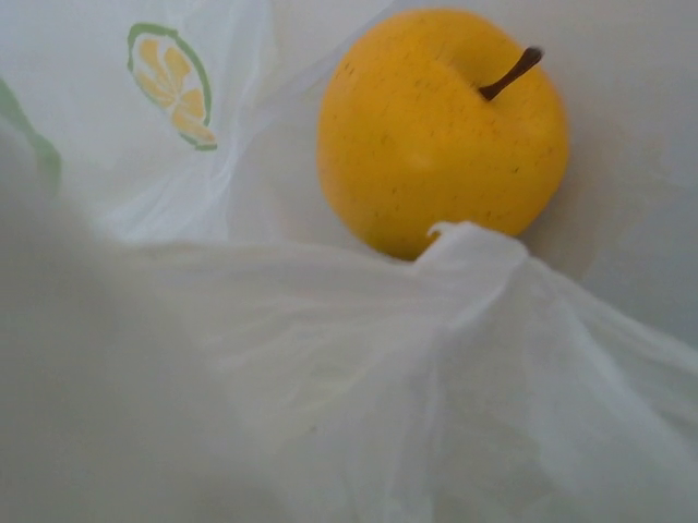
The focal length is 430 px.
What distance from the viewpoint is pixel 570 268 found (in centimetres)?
13.9

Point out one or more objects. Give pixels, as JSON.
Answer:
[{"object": "yellow apple", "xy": [442, 131]}]

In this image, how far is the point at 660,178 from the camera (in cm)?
12.5

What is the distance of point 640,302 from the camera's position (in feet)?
0.40

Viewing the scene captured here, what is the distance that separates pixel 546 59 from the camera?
159 mm

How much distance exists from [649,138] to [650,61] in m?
0.03

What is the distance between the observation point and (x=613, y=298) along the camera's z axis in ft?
0.42

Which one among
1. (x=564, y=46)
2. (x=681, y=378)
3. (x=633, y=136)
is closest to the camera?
(x=681, y=378)

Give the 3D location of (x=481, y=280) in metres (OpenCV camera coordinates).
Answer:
(0.040, 0.006, 0.131)

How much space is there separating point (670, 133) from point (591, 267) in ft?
0.15

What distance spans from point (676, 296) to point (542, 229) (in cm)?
4.5

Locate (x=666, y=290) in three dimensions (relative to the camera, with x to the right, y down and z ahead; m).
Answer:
(0.088, 0.008, 0.119)

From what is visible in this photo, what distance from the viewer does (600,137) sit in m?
0.14

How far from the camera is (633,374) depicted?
0.387 feet

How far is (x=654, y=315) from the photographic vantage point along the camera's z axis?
0.12 metres

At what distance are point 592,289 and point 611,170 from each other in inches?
1.53

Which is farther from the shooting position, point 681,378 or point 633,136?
point 633,136

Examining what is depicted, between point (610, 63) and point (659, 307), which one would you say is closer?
point (659, 307)
